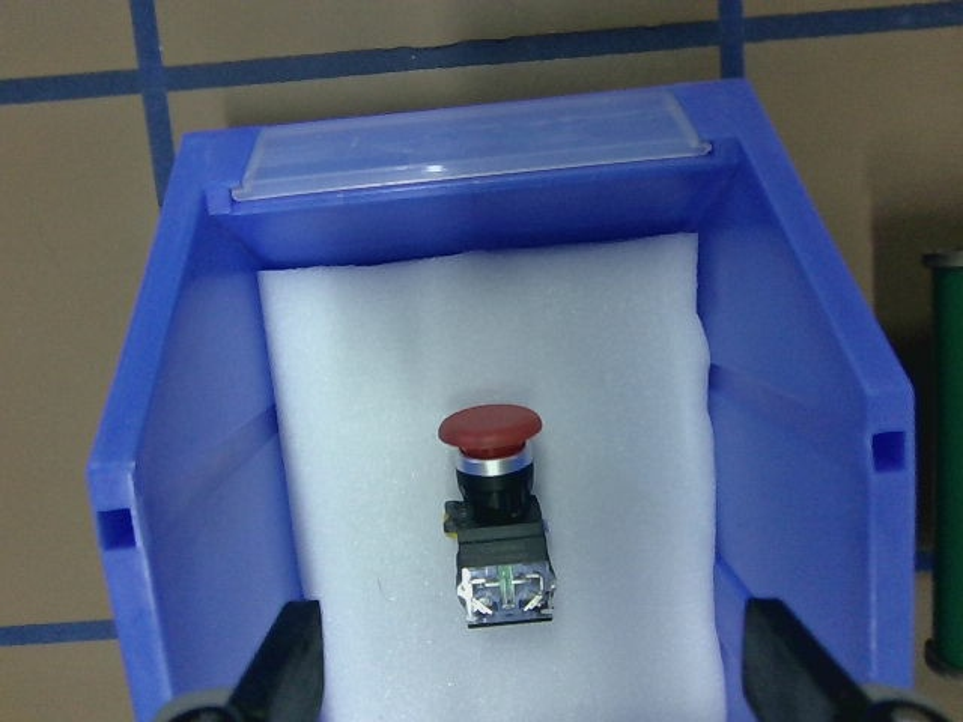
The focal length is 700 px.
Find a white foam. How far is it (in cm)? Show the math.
Location: (583, 334)
Opposite edges: (292, 512), (712, 476)
Span in the image = sqrt((712 - 292)**2 + (512 - 476)**2) = 422 px
Actual span ~ 17.1 cm
Depth = focal length * actual span / span in the image = 700 * 17.1 / 422 = 28.4 cm
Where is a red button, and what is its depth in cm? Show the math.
Location: (497, 429)
Opposite edges: (438, 431), (539, 431)
Span in the image = 539 - 438 = 101 px
Actual span ~ 3.7 cm
Depth = focal length * actual span / span in the image = 700 * 3.7 / 101 = 25.6 cm
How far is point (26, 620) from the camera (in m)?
0.323
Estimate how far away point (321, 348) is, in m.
0.273
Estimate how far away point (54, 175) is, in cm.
29.2
